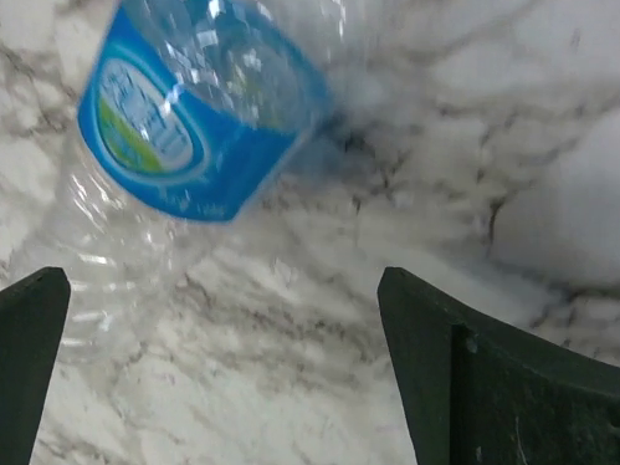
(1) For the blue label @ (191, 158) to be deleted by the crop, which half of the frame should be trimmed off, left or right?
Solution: Left
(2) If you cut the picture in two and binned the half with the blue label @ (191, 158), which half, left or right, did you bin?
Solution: Left
